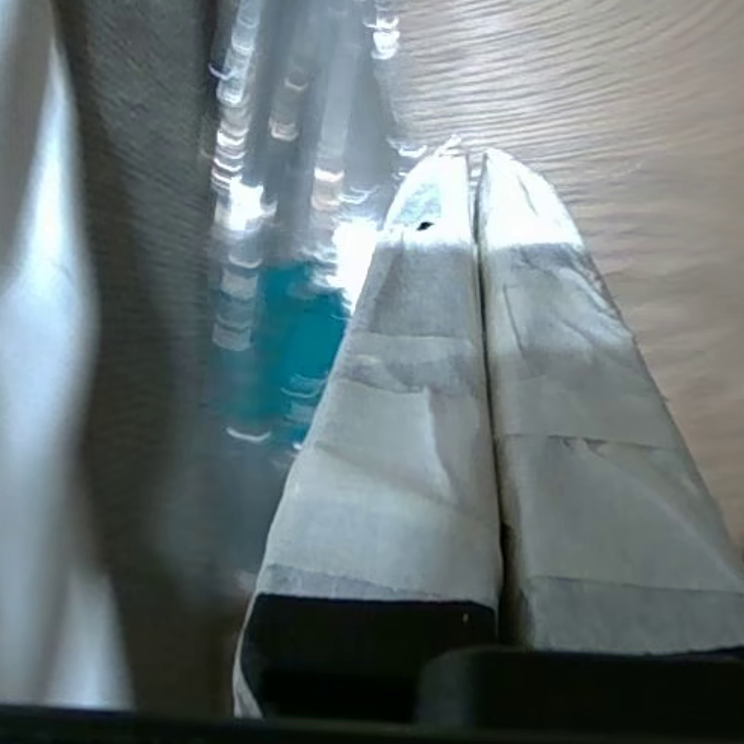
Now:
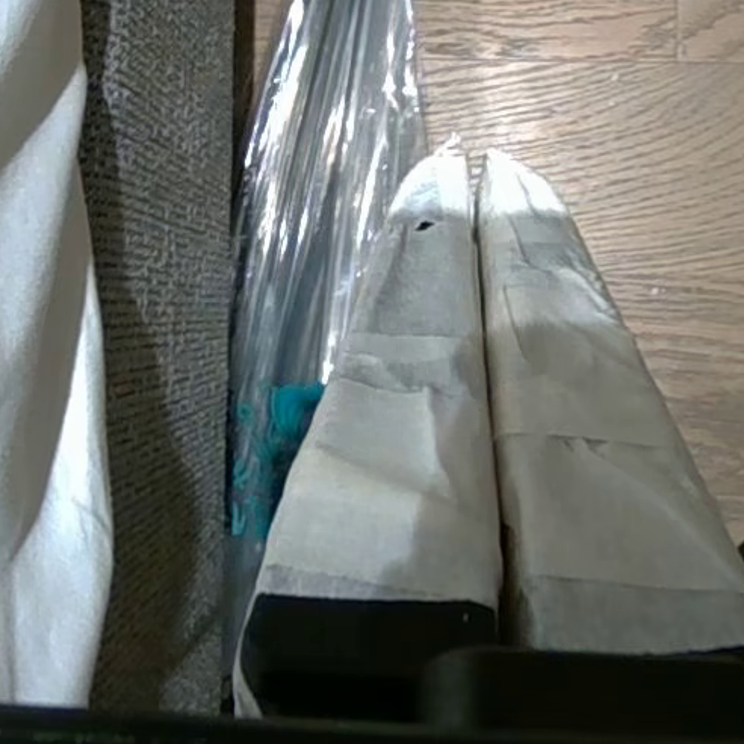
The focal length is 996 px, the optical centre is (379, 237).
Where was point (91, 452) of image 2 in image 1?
[65, 207]
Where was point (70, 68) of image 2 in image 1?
out of view
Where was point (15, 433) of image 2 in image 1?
out of view
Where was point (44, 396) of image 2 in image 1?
[16, 135]
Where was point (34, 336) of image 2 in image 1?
[3, 67]
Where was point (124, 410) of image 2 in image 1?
[100, 211]
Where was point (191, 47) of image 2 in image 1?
out of view
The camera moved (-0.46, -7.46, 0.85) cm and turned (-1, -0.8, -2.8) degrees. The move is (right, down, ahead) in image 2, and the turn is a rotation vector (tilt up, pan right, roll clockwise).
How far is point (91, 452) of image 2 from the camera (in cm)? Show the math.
Same point in image 1: (65, 207)
Lens distortion: small
Corrected for the turn = (65, 207) rotated by (1, 0.8, 2.8) degrees = (82, 175)
Parallax in y = 175 - 452 = -277 px
Pixels from centre = 175 - 237 = -62 px
Depth = (focal length * move down - pixels from centre * move ahead) / parallax = (996 * (-7.46) - (-62) * 0.85) / (-277) = (-7430.16 - (-52.7)) / (-277) = -7377.46 / (-277) = 26.6 cm
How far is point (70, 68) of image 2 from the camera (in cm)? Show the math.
Same point in image 1: out of view, so can't triangulate
Estimated depth ~ 27.2 cm
